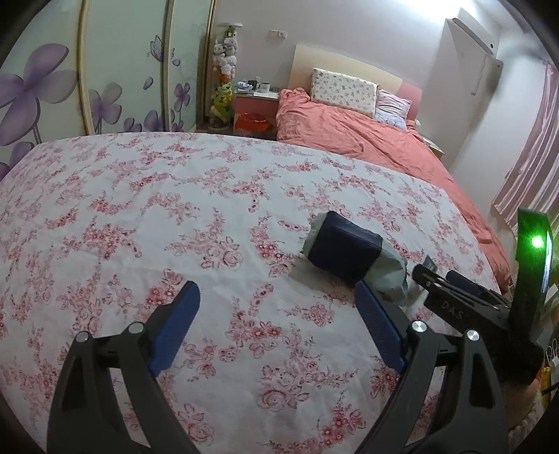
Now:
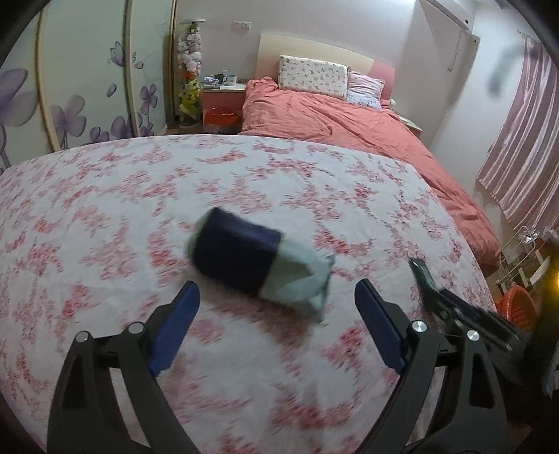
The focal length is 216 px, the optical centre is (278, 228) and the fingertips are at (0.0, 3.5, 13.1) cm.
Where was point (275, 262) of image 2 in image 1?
[379, 258]
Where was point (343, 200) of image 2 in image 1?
[400, 216]
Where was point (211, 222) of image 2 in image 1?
[327, 222]
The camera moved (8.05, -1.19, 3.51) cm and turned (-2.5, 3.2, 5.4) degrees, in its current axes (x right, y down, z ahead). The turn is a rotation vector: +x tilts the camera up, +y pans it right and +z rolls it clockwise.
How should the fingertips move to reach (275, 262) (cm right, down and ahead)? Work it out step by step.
Match in image 1: (379, 258)
Lens distortion: too large to triangulate
Depth ≈ 14.0 cm
Right of the camera = (x - centre x) × depth / focal length = (275 - 278) × 14.0 / 216 = -0.2 cm
Down from the camera = (y - centre y) × depth / focal length = (262 - 228) × 14.0 / 216 = 2.2 cm
From the fingertips = (right, down, depth) - fingertips = (-0.2, 2.2, 14.0) - (0.0, 3.5, 13.1) = (-0.2, -1.3, 0.9) cm
Would closing now pinch that exact spot? maybe
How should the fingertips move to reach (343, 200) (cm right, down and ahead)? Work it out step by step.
Match in image 1: (400, 216)
Lens distortion: too large to triangulate
Depth ≈ 25.1 cm
Right of the camera ≈ 7.8 cm
Down from the camera ≈ -3.3 cm
From the fingertips = (right, down, depth) - fingertips = (7.8, -3.3, 25.1) - (0.0, 3.5, 13.1) = (7.8, -6.8, 12.0) cm
Would closing now pinch that exact spot? no
